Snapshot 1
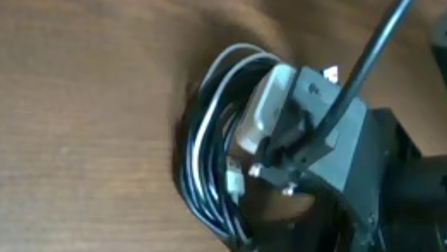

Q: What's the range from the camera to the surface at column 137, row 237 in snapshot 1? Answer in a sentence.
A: As far as I can tell, the surface at column 137, row 237 in snapshot 1 is 13.1 inches from the camera.
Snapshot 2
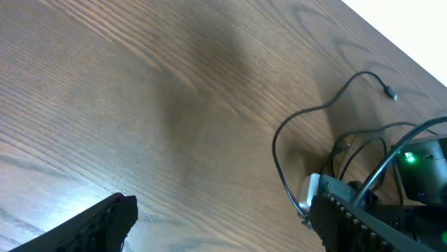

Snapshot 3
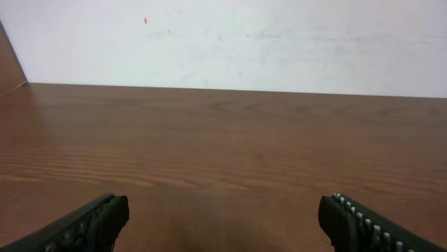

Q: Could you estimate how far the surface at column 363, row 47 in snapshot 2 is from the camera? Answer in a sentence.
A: The surface at column 363, row 47 in snapshot 2 is at a depth of 19.4 inches.
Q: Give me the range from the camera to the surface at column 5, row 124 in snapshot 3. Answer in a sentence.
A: In camera coordinates, the surface at column 5, row 124 in snapshot 3 has a depth of 17.3 inches.
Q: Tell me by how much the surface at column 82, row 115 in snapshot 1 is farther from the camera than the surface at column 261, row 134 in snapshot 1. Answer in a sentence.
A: Relative to the camera, the surface at column 82, row 115 in snapshot 1 is deeper than the surface at column 261, row 134 in snapshot 1 by 2.8 inches.
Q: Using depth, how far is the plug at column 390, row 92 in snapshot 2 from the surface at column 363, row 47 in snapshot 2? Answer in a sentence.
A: The Euclidean distance from the plug at column 390, row 92 in snapshot 2 to the surface at column 363, row 47 in snapshot 2 measures 4.5 inches.
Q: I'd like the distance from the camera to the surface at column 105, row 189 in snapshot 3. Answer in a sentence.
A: The depth of the surface at column 105, row 189 in snapshot 3 is 12.2 inches.
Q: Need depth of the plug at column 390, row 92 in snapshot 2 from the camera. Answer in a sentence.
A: From the lens, the plug at column 390, row 92 in snapshot 2 is about 19.5 inches away.
